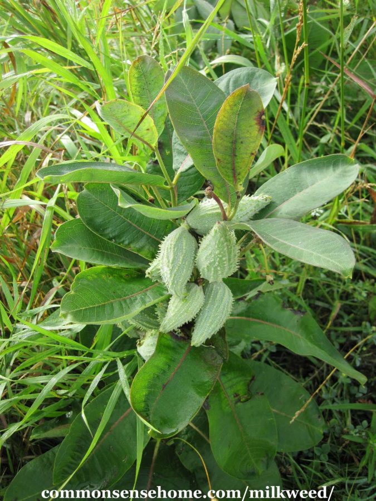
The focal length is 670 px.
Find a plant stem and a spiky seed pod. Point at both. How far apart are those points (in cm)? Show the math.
Plant stem: pixel (167, 178), depth ≈ 64.2 cm
Spiky seed pod: pixel (214, 215), depth ≈ 65.1 cm
Offset in the image plane ≈ 5.7 cm
Depth offset = 65.1 - 64.2 = 0.9 cm
Distance = sqrt(offset in the image plane^2 + depth offset^2) = sqrt(5.7^2 + 0.9^2) = 5.8 cm
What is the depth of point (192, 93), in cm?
61.7
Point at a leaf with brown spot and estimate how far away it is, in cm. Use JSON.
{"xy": [238, 134], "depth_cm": 57.8}
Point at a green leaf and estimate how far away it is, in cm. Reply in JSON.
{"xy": [286, 330], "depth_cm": 77.8}
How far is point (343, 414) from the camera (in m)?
0.875
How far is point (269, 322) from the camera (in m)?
0.790
